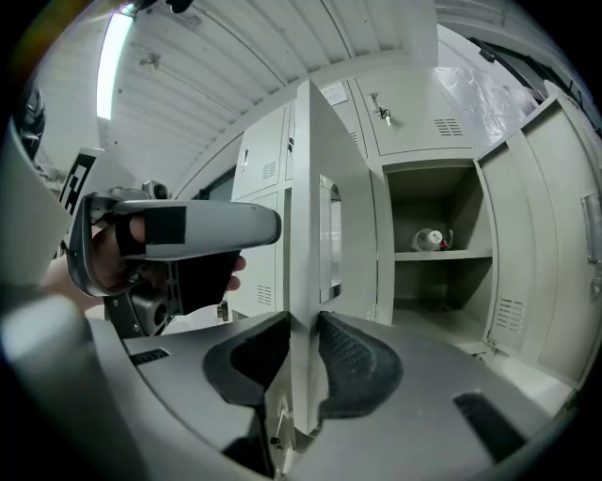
> How far does the point at (315, 145) sit from the point at (230, 136) (mm)?
About 2249 mm.
> i need the depth for the point at (315, 145)
(in mm)
About 118 mm.
> How far off is the point at (204, 189) from the point at (373, 209) (mm)?
About 3619 mm.
> How far away does the point at (373, 209) sit from the point where this was shot (mm)?
About 303 mm.
> Figure out the depth difference between the point at (204, 189) and the closer point at (383, 200)
(in mm)
About 2468 mm.
> So which is further, the point at (230, 136) or the point at (379, 270)?
The point at (230, 136).
> need distance the point at (423, 277) to the point at (379, 270)
(in mm)
About 473 mm.
